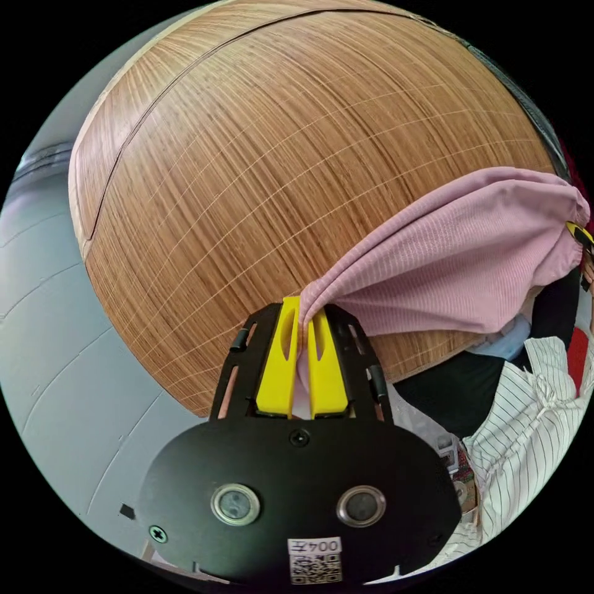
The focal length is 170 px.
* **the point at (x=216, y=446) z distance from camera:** 1.6 in.
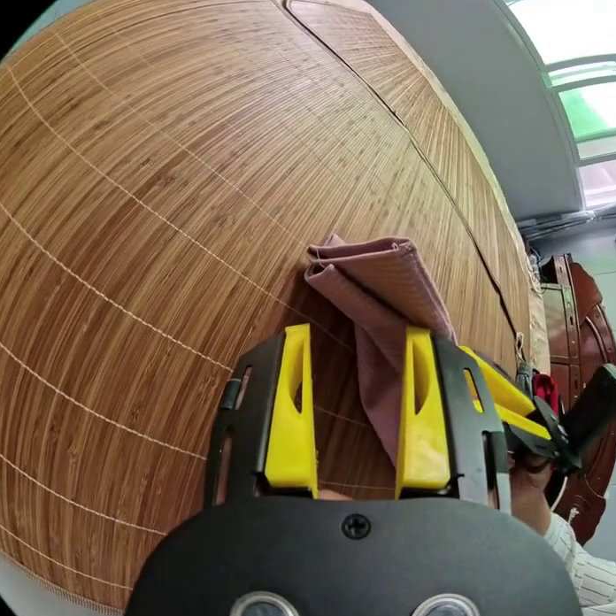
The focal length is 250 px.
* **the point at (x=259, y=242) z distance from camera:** 10.7 in.
